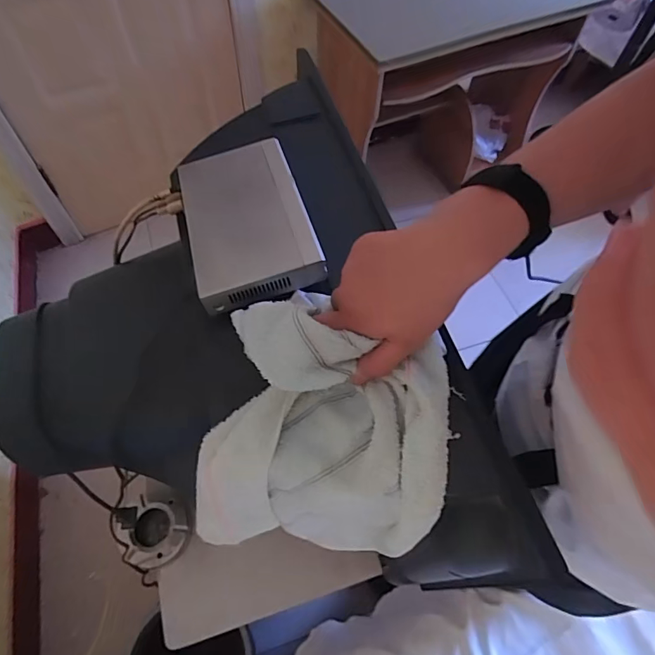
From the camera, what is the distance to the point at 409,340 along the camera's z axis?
35.7 cm

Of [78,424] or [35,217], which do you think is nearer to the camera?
[78,424]

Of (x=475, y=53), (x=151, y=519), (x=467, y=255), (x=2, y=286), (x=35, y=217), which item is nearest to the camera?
(x=467, y=255)

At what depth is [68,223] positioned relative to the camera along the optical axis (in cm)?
161.9

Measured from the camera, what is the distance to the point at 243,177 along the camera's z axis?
49.6cm

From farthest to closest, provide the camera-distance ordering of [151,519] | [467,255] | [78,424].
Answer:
[151,519] → [78,424] → [467,255]

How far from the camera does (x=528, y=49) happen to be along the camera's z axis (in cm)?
131.7

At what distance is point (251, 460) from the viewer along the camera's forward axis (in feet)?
1.24

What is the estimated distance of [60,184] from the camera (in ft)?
4.92

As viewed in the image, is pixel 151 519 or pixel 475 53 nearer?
pixel 151 519

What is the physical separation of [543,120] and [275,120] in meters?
1.87

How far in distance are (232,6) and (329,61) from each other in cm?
35.0

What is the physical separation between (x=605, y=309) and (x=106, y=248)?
6.216ft

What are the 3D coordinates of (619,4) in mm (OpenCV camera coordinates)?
(975, -1083, 1535)

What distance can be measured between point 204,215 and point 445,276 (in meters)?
0.26

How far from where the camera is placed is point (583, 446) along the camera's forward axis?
36.2 centimetres

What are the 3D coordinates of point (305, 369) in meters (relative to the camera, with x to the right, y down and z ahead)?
(-0.017, 0.031, 0.347)

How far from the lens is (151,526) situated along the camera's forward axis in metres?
0.76

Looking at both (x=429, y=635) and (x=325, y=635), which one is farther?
(x=325, y=635)

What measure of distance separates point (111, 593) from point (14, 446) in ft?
3.03

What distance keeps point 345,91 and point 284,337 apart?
1527 millimetres

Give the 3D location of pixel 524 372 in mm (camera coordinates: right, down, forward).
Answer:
(197, 45, 470)

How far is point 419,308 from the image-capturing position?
0.34 m
